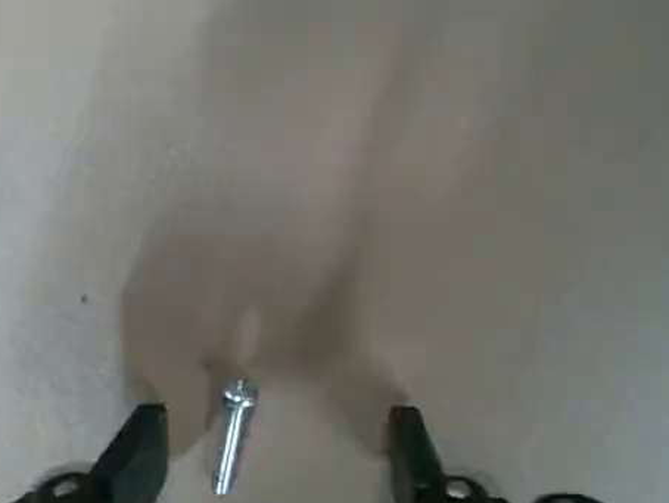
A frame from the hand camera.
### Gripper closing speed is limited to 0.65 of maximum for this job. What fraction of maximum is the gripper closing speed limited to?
The gripper closing speed is limited to 0.65 of maximum.

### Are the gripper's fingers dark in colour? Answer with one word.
Yes

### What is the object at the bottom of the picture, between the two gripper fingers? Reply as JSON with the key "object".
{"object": "metal screw"}

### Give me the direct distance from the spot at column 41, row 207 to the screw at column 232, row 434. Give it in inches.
3.0 in.

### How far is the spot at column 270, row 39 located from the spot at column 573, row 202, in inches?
3.3 in.

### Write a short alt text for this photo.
Small shiny item between two gripper fingers

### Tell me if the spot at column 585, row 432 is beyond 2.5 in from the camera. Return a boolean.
True

